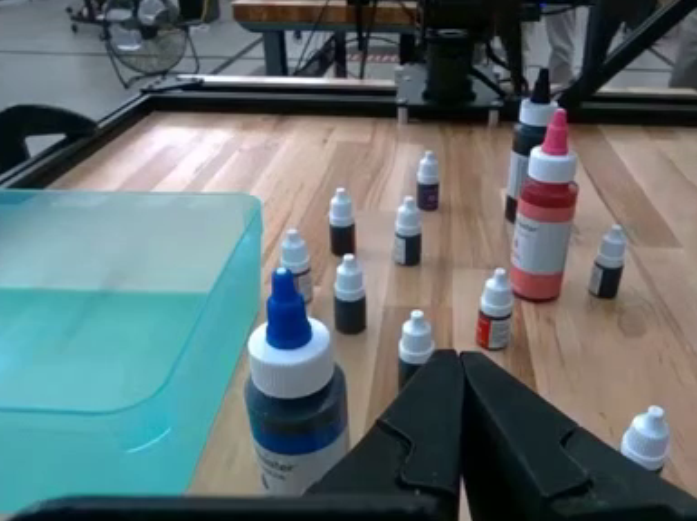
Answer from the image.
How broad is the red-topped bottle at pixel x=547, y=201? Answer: 3 cm.
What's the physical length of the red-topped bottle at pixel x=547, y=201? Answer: 12 cm.
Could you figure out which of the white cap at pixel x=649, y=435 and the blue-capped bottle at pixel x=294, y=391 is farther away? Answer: The white cap.
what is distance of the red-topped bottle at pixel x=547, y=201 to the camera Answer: 35 cm.
